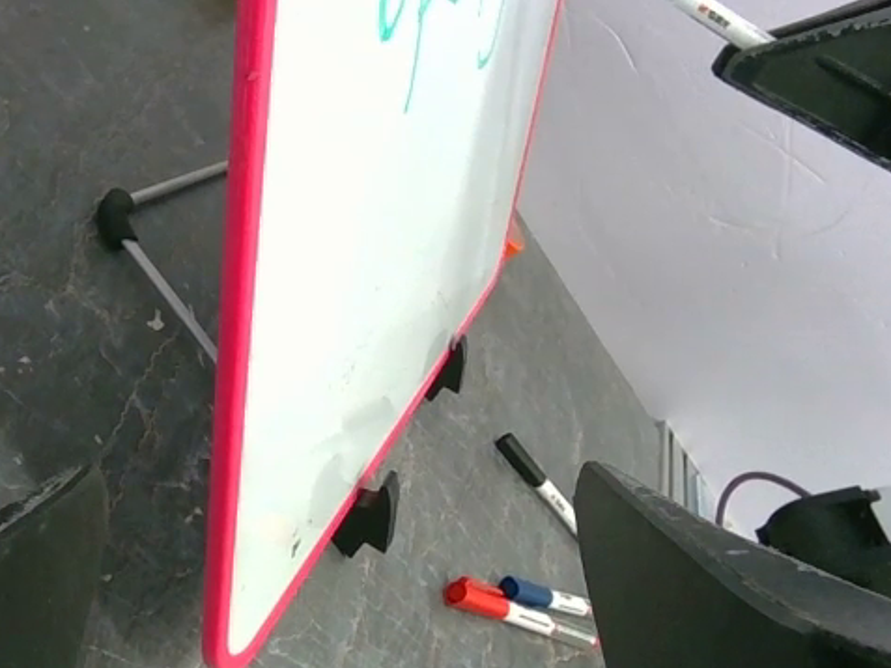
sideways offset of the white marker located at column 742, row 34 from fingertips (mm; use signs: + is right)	167
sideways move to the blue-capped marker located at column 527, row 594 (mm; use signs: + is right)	93
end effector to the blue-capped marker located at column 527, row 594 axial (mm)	100
